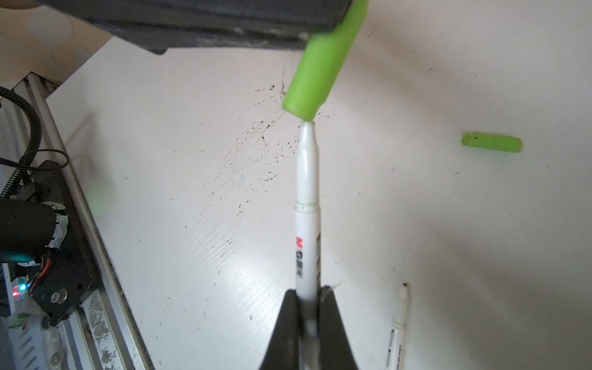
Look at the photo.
Which sits further from the lens, the surface at column 87, row 108 or the surface at column 565, row 114? Return JSON.
Answer: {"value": "surface at column 87, row 108"}
The surface at column 313, row 238 vs the surface at column 409, row 1: is the first one nearer the camera? Return JSON.
Answer: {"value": true}
does the surface at column 383, row 351 sit further than 42 cm away from the lens
Return JSON.
Answer: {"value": false}
What's the camera's distance to the surface at column 258, row 93? Report lengths in centimeters. Return JSON.
Answer: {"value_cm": 27.7}
Can you measure the surface at column 258, row 93 to the surface at column 409, row 1? Report lengths in centimeters. Return JSON.
Answer: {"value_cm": 20.8}
Quick sanity check: the surface at column 79, row 99 more than 68 cm out from the camera? Return JSON.
Answer: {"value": false}
